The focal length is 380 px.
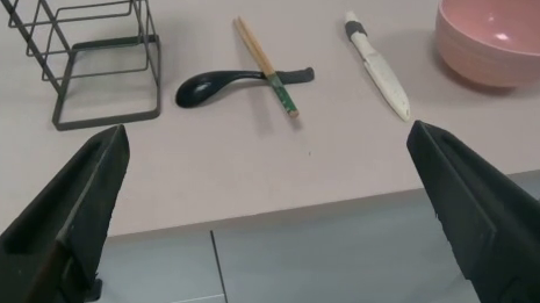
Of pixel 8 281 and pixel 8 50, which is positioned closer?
pixel 8 281

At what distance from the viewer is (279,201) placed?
1.108 feet

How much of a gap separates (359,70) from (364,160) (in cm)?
14.4

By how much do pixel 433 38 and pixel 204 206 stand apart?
389 millimetres

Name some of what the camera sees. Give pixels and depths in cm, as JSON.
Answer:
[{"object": "spoon", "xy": [203, 87], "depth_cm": 40.1}]

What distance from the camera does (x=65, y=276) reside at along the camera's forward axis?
3.04 inches

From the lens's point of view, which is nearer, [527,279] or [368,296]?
[527,279]

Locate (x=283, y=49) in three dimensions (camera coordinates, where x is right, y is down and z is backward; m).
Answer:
(0.016, -0.131, -0.489)

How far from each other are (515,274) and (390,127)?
33.9 cm

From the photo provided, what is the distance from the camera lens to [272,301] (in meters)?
0.582

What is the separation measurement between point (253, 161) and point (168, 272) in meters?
0.159

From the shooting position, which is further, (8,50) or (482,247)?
(8,50)

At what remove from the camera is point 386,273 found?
1.924 feet

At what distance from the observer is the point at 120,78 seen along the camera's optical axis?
43.2cm

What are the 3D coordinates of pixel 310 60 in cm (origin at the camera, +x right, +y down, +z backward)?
(4.8, -11.2, -47.6)

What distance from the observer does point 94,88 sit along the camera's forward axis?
41.9 cm

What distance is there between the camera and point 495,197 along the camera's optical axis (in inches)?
3.71

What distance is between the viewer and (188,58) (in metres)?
0.467
